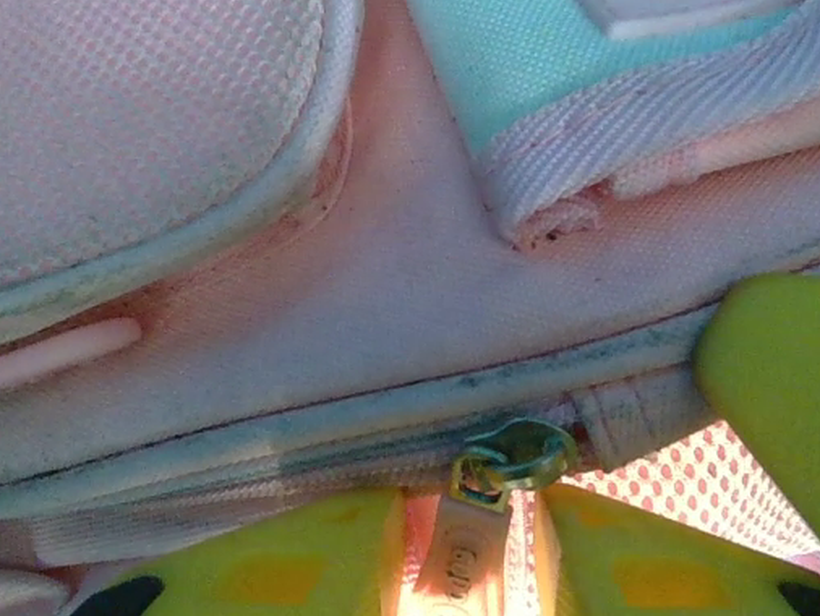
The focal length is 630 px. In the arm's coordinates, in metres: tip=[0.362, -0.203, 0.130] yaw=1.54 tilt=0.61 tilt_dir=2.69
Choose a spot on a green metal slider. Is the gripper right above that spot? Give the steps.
Green metal slider: at (509, 451)
Spot straight below the gripper: (467, 516)
Gap right in the picture ≈ 0.004 m
Gap up in the picture ≈ 0.011 m
Picture right, in the arm's axes = (cos(yaw), sin(yaw)) = (cos(1.54), sin(1.54)) = (0.031, 1.000)
Picture up, in the arm's axes = (-sin(yaw), cos(yaw)) = (-1.000, 0.031)
Move = gap right * picture right + gap up * picture up = 0.004 * (0.031, 1.000) + 0.011 * (-1.000, 0.031) = (-0.011, 0.004) m
Target = tip + move = (0.362, -0.203) + (-0.011, 0.004) = (0.351, -0.199) m
Distance to move = sqrt((-0.011)^2 + 0.004^2) = 0.012 m
Lined up (within 0.02 m)? 0.012 < 0.02, so yes
